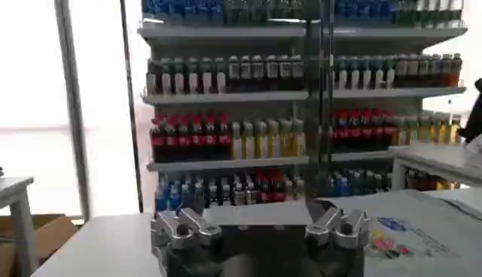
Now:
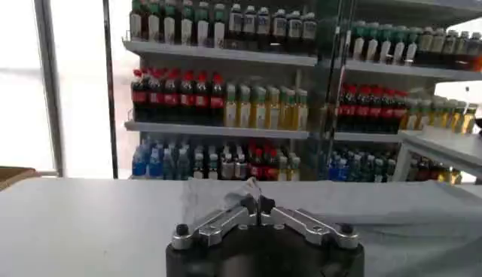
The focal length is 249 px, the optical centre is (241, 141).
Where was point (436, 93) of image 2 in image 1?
[424, 108]
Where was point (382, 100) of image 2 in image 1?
[372, 121]
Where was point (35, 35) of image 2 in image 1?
[64, 97]
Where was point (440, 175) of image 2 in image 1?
[439, 183]
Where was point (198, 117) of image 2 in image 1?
[209, 153]
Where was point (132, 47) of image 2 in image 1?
[149, 101]
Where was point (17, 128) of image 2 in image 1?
[49, 178]
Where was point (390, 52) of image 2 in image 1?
[372, 79]
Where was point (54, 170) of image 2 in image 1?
[82, 214]
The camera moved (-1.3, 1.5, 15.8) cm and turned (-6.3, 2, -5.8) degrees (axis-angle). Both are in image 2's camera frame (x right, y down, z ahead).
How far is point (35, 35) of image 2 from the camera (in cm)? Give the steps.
Same point in image 1: (64, 97)
Lens distortion: small
Without the rotation = (64, 97) rotated by (6.3, -2, 5.8) degrees = (52, 47)
Parallax in x = 52 − 35 = 17 px
Pixels from centre = 52 − 241 = -189 px
Depth = (focal length × move right − pixels from centre × move ahead) ÷ parallax = (249 × (-1.3) − (-189) × 15.8) ÷ 17 = (-323.7 − (-2986.2)) ÷ 17 = 2662.5 ÷ 17 = 156.6 cm
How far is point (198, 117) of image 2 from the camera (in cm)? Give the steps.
Same point in image 1: (209, 153)
Lens distortion: small
Without the rotation = (209, 153) rotated by (6.3, -2, 5.8) degrees = (200, 122)
Parallax in y = 122 − 117 = 5 px, too small to triangulate
Depth ≈ 121.1 cm
